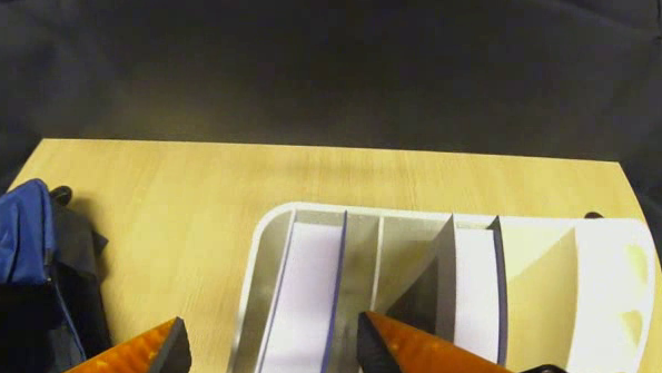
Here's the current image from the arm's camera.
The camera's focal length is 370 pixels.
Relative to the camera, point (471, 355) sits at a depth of 11.1cm.
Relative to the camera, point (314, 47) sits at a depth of 38.1cm.
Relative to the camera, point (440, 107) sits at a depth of 46.8cm.
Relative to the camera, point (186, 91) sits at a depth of 44.7cm.
